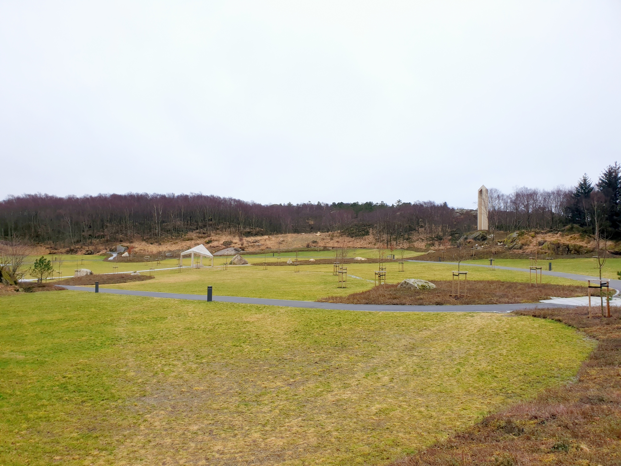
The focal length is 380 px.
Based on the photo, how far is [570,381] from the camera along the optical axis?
7523 mm

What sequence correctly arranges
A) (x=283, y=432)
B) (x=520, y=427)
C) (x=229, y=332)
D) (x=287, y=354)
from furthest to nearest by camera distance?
1. (x=229, y=332)
2. (x=287, y=354)
3. (x=283, y=432)
4. (x=520, y=427)

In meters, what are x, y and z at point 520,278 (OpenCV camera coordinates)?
(14.35, 3.13, 25.72)

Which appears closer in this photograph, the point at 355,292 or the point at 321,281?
the point at 355,292

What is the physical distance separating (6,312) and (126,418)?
41.3 feet

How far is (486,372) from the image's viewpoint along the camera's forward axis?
28.0 ft

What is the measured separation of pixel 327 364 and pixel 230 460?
4.52 meters

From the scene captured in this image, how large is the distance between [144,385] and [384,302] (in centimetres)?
1184

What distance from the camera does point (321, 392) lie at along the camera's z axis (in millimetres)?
7734

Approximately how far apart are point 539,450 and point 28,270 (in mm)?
45080

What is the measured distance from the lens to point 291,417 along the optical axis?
662cm

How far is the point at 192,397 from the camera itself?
764 centimetres

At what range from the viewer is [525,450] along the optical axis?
168 inches

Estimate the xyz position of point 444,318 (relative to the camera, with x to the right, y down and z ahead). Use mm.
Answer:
(5075, 3227, 14211)

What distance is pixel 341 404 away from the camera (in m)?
7.11

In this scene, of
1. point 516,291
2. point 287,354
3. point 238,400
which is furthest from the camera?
point 516,291

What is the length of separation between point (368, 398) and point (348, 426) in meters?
1.26

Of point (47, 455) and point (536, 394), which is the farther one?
point (536, 394)

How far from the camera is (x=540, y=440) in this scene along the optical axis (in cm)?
450

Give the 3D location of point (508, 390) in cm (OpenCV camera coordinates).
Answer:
(389, 311, 739)

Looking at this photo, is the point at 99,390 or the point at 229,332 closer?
the point at 99,390

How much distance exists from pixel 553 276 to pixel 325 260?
2958 centimetres

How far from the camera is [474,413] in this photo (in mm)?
6414
